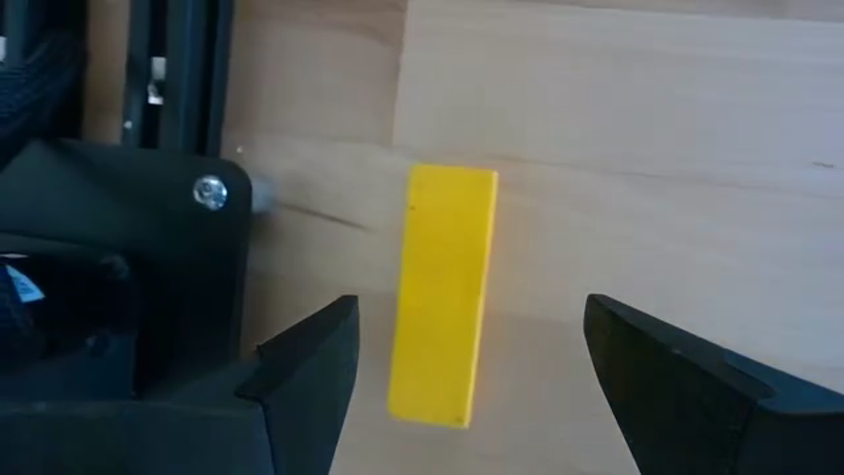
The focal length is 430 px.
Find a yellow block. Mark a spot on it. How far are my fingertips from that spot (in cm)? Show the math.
Where the fingertips would meet: at (465, 316), depth ~ 11.0 cm
Yellow block: at (450, 213), depth ~ 13.2 cm
Ahead = object depth - fingertip depth = 13.2 - 11.0 = 2.2 cm
Right of the fingertips ~ -0.3 cm
Down from the fingertips ~ -2.8 cm
Straight-line distance = sqrt(ahead**2 + right**2 + down**2) = sqrt(2.2**2 + (-0.3)**2 + (-2.8)**2) = 3.6 cm
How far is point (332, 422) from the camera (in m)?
0.087
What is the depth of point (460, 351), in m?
0.133
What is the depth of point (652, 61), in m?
0.130
